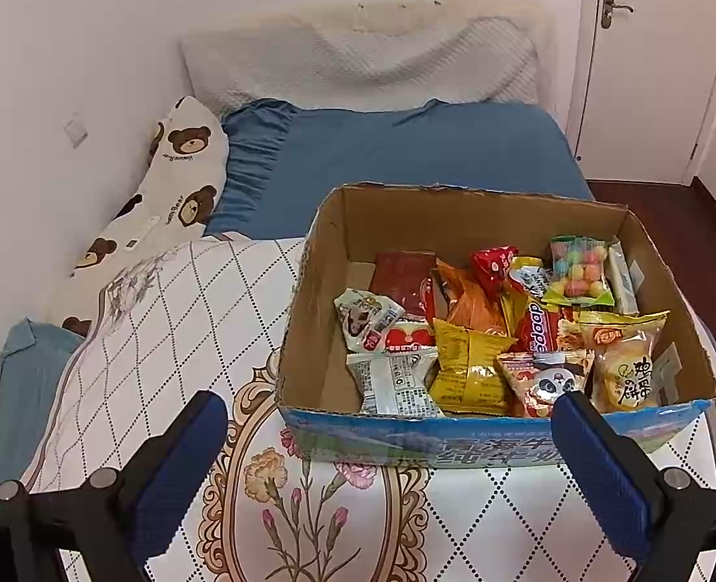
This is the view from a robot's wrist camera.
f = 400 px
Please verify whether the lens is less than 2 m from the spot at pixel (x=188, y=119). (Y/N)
Y
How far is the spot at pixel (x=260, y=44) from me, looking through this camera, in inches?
Somewhere near 52.7 in.
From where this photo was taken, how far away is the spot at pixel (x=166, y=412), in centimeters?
37.4 cm or so.
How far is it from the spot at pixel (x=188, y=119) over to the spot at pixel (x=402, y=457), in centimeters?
141.1 cm or so.
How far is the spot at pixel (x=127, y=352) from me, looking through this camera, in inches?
17.2 in.
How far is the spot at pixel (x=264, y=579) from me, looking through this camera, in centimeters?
Somewhere near 27.3 cm.
